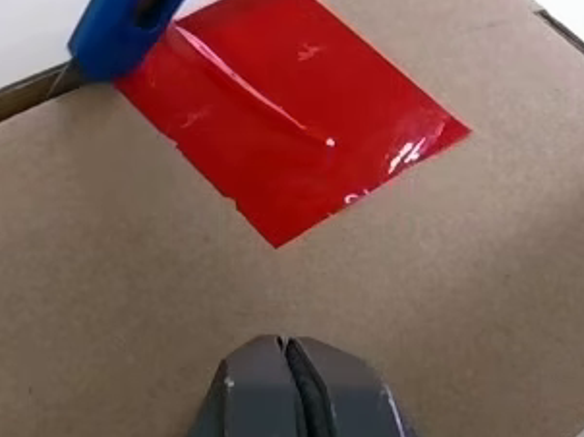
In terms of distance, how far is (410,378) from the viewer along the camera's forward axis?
106mm

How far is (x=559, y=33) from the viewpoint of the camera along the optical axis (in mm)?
153

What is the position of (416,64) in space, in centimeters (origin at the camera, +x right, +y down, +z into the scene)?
(2.2, -2.7, 14.0)

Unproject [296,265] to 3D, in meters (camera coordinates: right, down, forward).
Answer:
(0.000, 0.007, 0.111)

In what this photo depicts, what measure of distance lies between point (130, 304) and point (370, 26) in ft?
0.234

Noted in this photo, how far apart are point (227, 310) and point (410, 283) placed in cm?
2.8

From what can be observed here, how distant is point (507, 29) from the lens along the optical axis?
0.151 meters

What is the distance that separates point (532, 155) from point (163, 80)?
0.207ft

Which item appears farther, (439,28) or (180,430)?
(439,28)

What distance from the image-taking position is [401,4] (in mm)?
149

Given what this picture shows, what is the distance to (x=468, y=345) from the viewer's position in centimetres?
10.9

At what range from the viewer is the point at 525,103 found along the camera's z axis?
0.140m

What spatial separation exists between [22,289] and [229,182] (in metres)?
0.035

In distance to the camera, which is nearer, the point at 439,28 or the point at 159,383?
the point at 159,383

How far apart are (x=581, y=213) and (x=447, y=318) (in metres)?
0.033

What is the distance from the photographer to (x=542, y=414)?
0.345 feet

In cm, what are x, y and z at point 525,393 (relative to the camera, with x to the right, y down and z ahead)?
(3.2, 2.5, 10.6)

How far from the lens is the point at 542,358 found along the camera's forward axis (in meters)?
0.110

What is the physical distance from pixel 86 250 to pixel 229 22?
5.3 cm

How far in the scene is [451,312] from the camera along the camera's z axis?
0.112 metres
